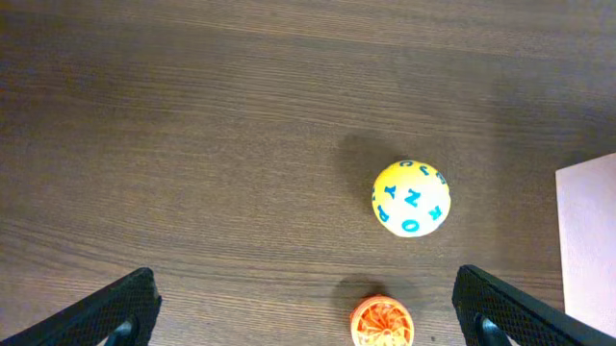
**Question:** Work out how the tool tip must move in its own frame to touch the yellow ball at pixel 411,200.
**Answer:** 8.1 cm to the right; 5.4 cm down; 14.0 cm forward

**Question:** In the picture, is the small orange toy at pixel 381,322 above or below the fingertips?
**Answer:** Below

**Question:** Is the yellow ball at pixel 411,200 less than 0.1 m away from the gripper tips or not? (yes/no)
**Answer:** No

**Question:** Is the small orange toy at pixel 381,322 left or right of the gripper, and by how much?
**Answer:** 6.1 cm to the right

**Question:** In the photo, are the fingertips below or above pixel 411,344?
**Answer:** Above

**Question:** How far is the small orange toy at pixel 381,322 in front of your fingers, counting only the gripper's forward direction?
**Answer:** 10.7 cm

